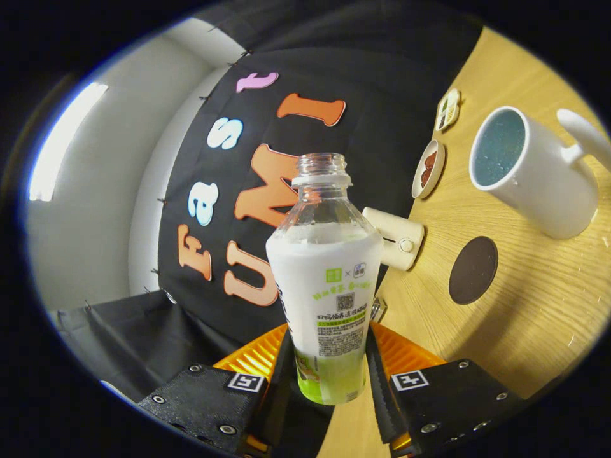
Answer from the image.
Q1. What depth does the camera see the dark round coaster located at [473, 269] at? In millimeters, please. Roughly is fine.
A1. 177

Q2. What depth does the camera see the spot at [477, 231] at? In millimeters, please. Roughly is fine.
A2. 196

Q3. What depth does the camera see the spot at [195, 182] at? In millimeters, please. Roughly is fine.
A3. 939

Q4. What depth does the camera see the bottle located at [328, 280] at? In millimeters, please. Roughly is fine.
A4. 82

Q5. What depth does the camera see the spot at [151, 235] at? In millimeters, please. Roughly is fine.
A5. 1265

Q6. What depth does the camera see the spot at [377, 259] at? In millimeters, please. Roughly is fine.
A6. 89

Q7. How much distance separates the camera from the spot at [347, 299]? In millimeters, please. Roughly is fine.
A7. 86

